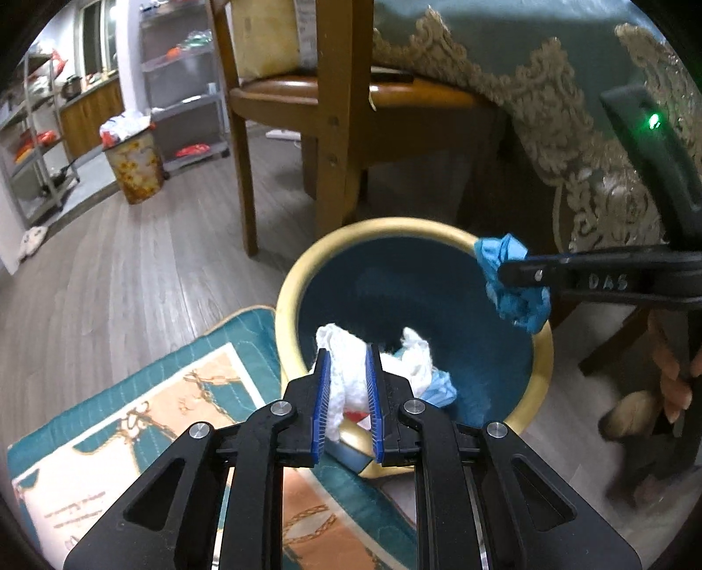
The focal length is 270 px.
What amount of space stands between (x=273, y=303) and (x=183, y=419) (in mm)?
380

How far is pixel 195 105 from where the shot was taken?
789 millimetres

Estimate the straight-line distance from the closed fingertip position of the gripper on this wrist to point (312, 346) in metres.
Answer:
0.109

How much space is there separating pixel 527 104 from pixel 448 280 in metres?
0.257

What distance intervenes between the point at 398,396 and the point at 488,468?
0.039 m

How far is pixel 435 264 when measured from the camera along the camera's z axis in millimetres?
326

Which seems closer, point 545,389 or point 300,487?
point 300,487

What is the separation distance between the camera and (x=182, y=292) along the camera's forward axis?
1.809ft

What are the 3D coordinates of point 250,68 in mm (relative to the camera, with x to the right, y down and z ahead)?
(-144, -312, 265)

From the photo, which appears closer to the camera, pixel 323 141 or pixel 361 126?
pixel 361 126

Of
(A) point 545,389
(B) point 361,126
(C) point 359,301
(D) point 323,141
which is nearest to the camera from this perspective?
(A) point 545,389

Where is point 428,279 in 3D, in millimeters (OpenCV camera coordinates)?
(100, -14, 344)

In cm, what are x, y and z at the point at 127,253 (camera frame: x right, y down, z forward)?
(-71.8, -11.6, 63.5)

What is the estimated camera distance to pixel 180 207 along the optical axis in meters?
0.786

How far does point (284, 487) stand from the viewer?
15.2cm

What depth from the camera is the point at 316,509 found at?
143 millimetres

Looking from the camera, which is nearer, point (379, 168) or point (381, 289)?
point (381, 289)

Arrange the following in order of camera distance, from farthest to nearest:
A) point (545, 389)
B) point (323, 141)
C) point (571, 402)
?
point (571, 402), point (323, 141), point (545, 389)

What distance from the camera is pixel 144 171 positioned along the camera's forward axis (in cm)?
75.8

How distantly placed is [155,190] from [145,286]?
22.77 inches

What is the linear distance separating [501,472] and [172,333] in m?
0.604

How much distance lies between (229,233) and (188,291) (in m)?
0.214

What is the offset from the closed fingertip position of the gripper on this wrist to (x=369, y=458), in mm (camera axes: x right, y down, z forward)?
(11, 74, 19)

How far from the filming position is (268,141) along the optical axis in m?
1.164

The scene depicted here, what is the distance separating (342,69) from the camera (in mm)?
164

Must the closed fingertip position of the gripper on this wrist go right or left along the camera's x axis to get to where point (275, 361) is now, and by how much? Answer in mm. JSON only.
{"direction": "left", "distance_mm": 66}

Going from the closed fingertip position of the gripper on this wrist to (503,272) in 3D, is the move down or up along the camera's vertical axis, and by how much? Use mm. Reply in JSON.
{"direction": "up", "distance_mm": 46}
